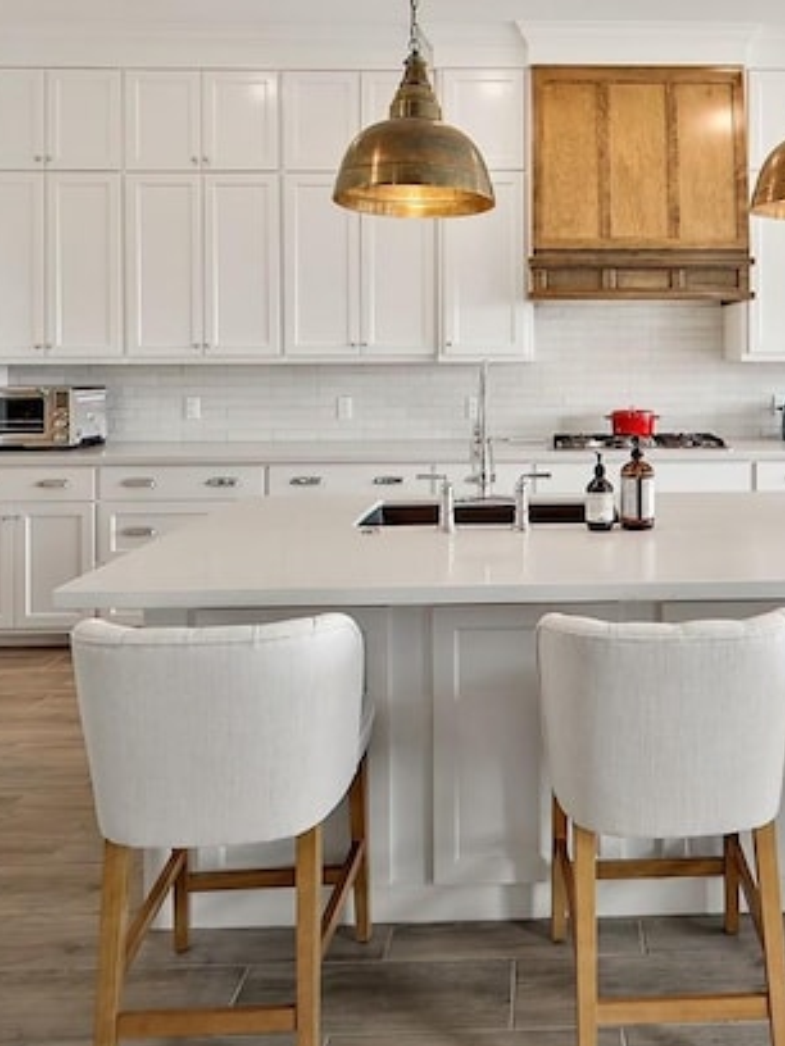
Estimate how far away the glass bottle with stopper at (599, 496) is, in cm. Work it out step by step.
Endpoints: (599, 451), (598, 531)
Real size ~ 19.9 cm
Size in the image = sqrt((599 - 598)**2 + (531 - 451)**2) = 80 px
Focal length ~ 1200 px
Distance = focal length * real size / size in the image = 1200 * 19.9 / 80 = 298.5 cm
